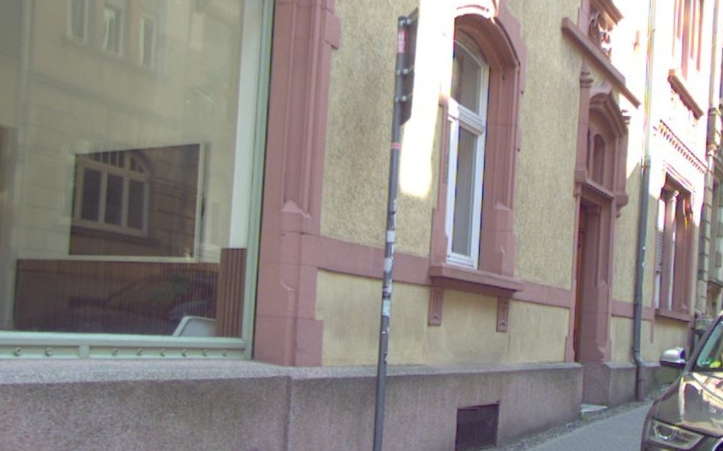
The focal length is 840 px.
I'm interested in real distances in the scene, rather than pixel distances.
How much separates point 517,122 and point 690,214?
8781mm

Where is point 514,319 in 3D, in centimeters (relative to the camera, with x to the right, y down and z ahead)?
(150, 89, 829)

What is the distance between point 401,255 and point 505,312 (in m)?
2.15

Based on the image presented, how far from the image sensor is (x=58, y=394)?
3549mm

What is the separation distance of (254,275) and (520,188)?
12.5 feet

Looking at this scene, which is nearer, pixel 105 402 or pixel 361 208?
pixel 105 402

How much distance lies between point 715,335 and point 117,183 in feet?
17.3

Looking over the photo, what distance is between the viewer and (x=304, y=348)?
528cm

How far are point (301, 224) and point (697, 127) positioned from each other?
482 inches

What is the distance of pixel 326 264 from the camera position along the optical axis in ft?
18.0

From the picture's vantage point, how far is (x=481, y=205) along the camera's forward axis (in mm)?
8221

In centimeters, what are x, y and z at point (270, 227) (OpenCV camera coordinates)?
(-57, 1, 535)

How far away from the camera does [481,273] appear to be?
287 inches

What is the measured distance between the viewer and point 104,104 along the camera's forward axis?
8240 mm

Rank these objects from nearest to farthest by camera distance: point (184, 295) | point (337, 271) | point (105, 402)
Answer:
point (105, 402) < point (337, 271) < point (184, 295)

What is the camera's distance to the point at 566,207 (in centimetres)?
955

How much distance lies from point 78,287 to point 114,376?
457 centimetres

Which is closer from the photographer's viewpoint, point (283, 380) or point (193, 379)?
point (193, 379)

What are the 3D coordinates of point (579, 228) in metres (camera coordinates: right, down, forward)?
(2.54, 0.05, 9.94)

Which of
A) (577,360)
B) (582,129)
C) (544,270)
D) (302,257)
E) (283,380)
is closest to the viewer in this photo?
(283,380)

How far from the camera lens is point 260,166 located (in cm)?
543

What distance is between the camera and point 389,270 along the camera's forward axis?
20.3ft

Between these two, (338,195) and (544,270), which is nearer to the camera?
(338,195)
